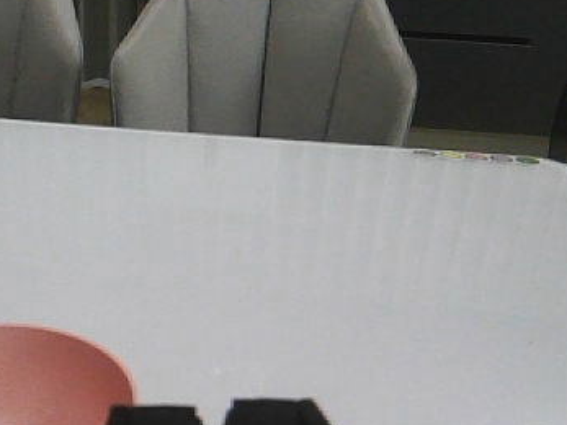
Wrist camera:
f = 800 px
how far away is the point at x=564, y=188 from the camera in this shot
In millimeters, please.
850 mm

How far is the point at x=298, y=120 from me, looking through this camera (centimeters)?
134.3 cm

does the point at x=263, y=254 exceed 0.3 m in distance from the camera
yes

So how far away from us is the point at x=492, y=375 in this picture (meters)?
0.509 m

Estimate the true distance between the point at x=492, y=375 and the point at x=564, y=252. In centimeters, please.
22.9 cm

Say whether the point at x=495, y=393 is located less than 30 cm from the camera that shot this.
no

